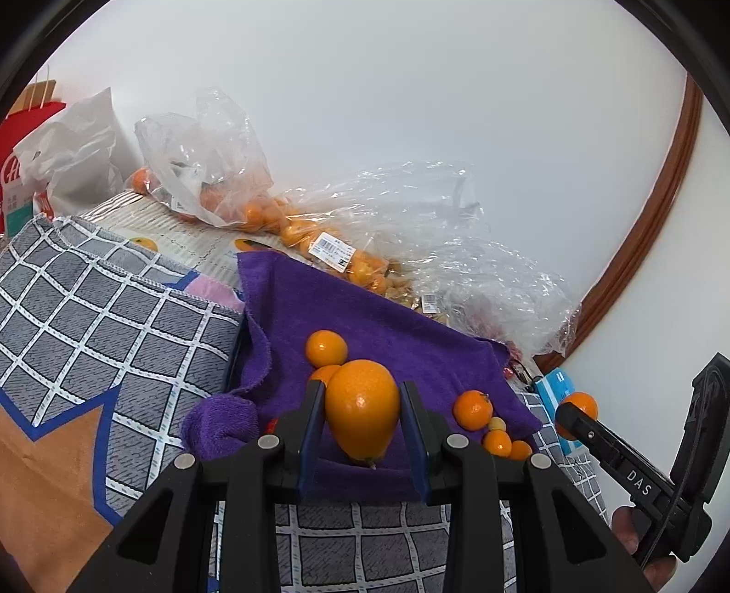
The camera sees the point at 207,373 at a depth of 0.165 m.
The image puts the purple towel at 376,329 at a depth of 0.319 m.
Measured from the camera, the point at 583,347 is 0.579 m away.
